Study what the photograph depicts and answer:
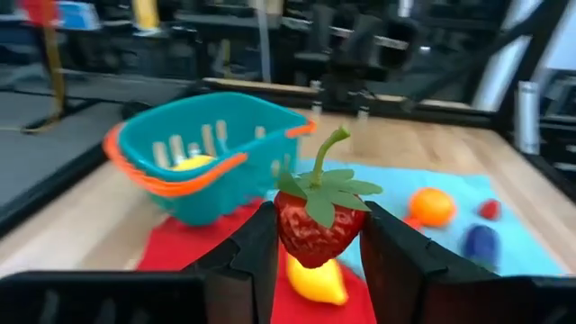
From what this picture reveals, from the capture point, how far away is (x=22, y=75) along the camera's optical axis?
309.2cm

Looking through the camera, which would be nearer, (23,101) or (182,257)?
(182,257)

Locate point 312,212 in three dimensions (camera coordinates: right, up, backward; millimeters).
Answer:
(7, -15, -90)

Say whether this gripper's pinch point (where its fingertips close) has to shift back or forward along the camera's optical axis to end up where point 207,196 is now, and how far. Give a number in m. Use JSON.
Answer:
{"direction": "forward", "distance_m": 0.195}

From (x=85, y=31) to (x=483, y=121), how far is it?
218.7cm

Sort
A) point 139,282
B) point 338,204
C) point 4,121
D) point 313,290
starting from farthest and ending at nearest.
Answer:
point 4,121, point 313,290, point 338,204, point 139,282

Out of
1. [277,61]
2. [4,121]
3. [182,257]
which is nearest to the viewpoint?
[182,257]

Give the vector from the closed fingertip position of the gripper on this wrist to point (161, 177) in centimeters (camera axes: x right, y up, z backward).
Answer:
(-13.2, 0.7, -16.5)

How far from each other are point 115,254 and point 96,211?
84 mm

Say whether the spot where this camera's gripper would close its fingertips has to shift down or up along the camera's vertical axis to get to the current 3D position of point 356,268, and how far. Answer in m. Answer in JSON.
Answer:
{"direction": "down", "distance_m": 0.085}

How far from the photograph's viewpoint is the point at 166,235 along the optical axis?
0.31m

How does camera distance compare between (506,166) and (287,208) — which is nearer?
(287,208)

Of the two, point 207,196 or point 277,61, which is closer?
point 207,196

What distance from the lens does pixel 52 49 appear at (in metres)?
2.19

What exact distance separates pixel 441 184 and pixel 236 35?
0.83 meters

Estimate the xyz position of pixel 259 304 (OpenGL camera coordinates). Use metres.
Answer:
(-0.008, -0.035, -0.073)

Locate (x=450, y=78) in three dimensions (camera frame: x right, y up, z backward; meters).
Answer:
(0.335, 0.181, -0.606)

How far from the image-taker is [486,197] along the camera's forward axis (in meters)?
0.42

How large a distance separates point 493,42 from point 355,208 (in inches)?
25.62

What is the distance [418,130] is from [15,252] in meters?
0.67

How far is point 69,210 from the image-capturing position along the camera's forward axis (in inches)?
13.86

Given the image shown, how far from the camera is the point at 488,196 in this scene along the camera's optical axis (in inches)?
16.61

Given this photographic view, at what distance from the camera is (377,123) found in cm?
64.0

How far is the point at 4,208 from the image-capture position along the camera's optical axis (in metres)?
0.33

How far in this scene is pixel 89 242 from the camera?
1.023 feet

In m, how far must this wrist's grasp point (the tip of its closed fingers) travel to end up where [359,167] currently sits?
0.38

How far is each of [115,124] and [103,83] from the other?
1240 mm
